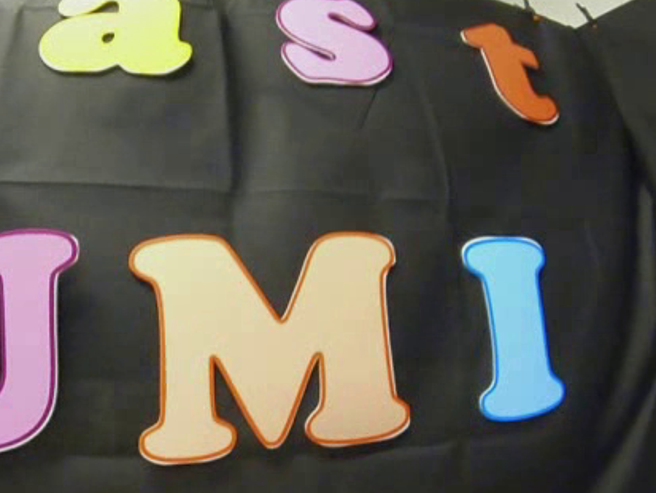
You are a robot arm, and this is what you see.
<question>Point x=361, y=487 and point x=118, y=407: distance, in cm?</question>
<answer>That's roughly 31.9 cm.</answer>
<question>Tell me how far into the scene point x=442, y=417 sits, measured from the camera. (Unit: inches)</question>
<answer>I'd say 24.3 in.</answer>
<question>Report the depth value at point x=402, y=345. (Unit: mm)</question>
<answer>About 634 mm.</answer>
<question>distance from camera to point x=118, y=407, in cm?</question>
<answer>It's about 50.7 cm away.</answer>
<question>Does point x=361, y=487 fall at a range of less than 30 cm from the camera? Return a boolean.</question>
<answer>False</answer>
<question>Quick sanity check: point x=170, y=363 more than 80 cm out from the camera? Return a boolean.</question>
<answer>False</answer>
